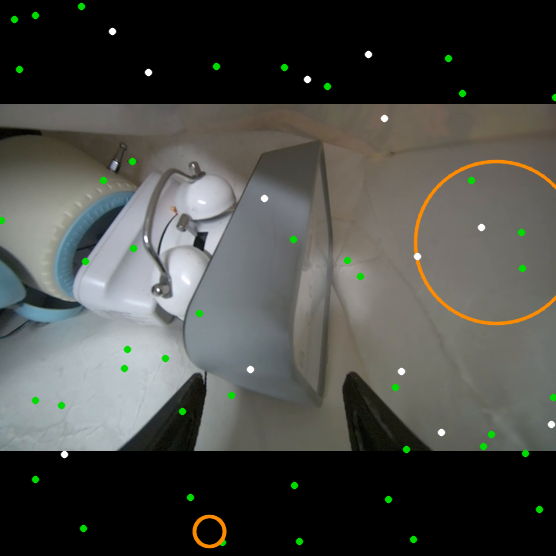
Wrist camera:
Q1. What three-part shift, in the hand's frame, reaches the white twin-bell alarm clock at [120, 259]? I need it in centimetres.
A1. left 7.8, then up 5.1, then forward 2.7

